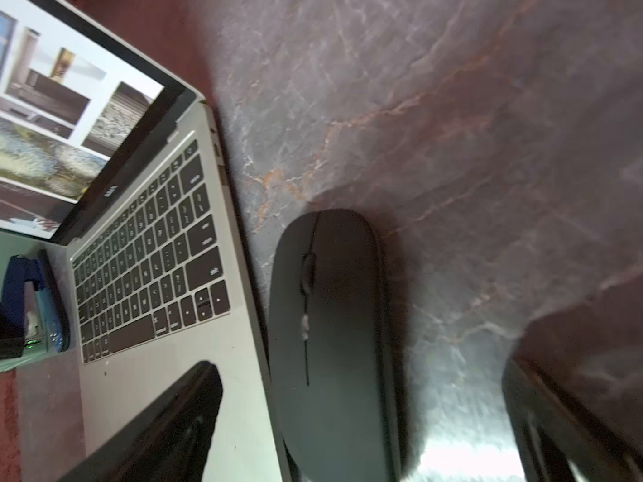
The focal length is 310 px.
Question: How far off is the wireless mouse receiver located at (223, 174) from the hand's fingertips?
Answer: roughly 13.3 cm

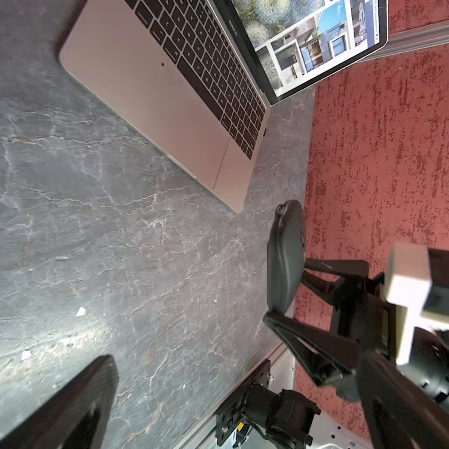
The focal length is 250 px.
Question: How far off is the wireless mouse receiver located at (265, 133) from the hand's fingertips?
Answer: roughly 44.9 cm

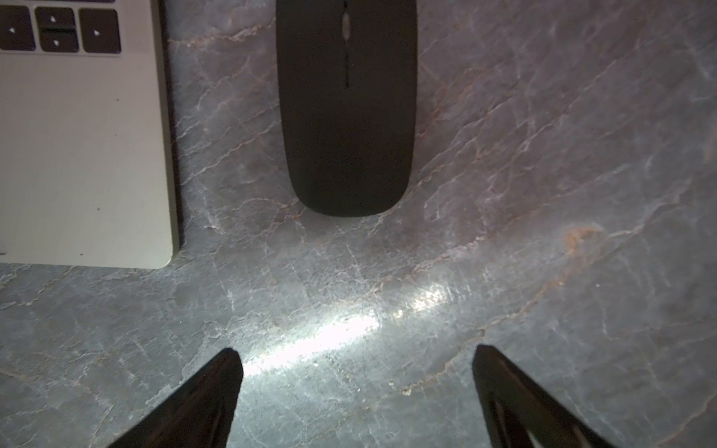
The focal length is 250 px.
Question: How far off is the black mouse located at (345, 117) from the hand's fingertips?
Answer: roughly 9.0 cm

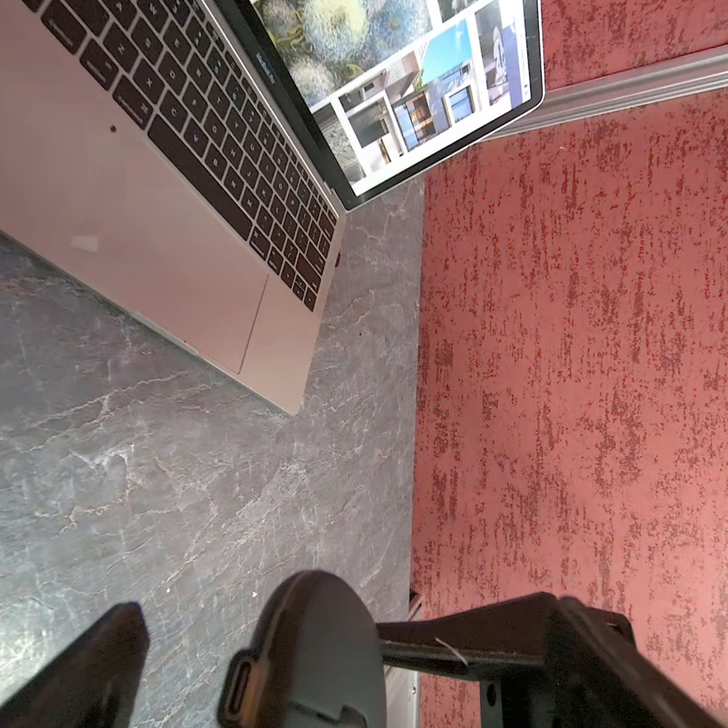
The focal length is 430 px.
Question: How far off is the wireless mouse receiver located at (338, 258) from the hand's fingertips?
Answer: roughly 39.2 cm

